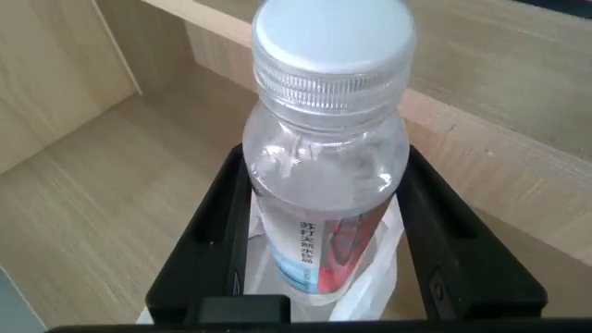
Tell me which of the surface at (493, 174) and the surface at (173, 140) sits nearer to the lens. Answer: The surface at (493, 174)
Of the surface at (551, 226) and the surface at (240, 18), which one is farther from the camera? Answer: The surface at (551, 226)
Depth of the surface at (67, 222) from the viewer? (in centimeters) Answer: 44.4 centimetres
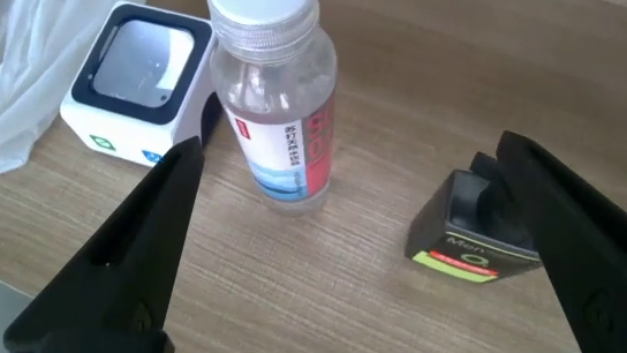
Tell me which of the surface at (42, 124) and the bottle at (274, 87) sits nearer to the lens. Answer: The bottle at (274, 87)
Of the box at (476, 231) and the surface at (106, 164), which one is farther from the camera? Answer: The surface at (106, 164)
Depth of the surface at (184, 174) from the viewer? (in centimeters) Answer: 10.8 centimetres
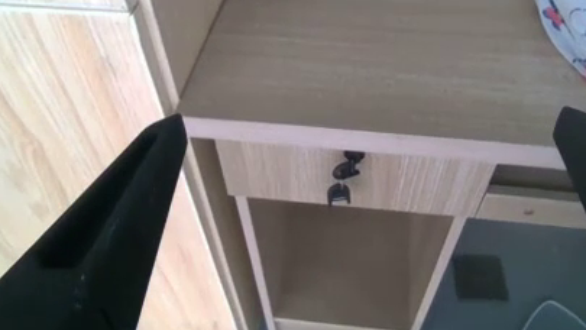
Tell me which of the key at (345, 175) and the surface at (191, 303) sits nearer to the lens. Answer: The key at (345, 175)
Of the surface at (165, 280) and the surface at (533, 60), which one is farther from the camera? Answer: The surface at (165, 280)
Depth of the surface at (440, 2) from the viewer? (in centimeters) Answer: 57.5 centimetres
